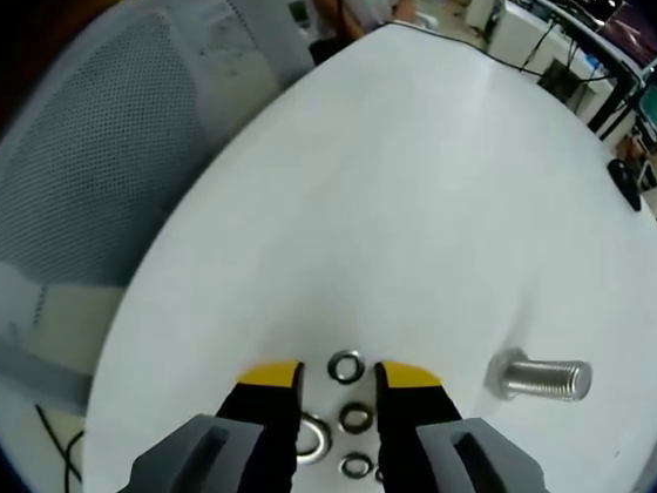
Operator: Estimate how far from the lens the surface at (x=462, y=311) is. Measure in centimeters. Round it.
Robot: Estimated at 13 centimeters.
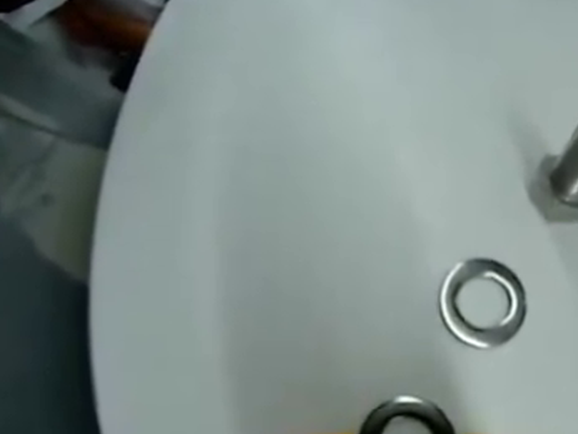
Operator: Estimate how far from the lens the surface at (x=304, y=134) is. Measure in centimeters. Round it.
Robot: Estimated at 18 centimeters.
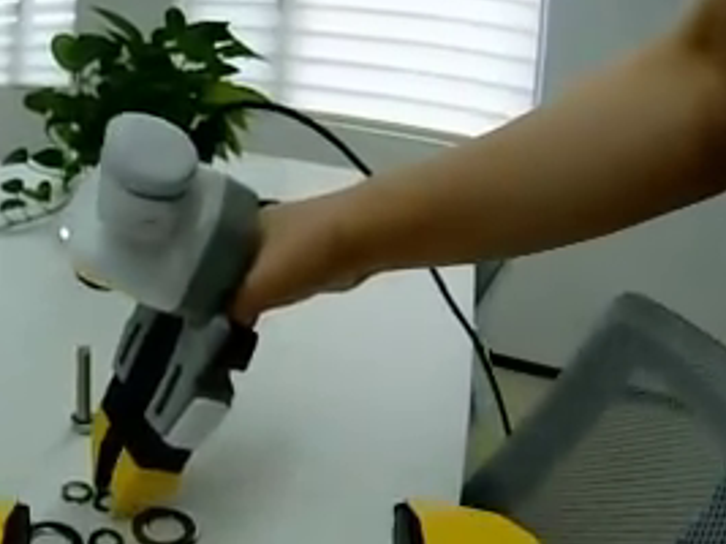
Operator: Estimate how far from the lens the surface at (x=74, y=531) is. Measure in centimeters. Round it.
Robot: Estimated at 25 centimeters.
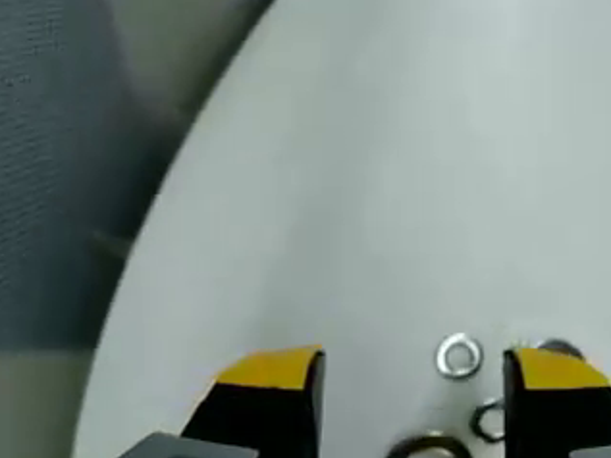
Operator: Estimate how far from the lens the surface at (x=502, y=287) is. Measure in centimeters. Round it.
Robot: Estimated at 16 centimeters.
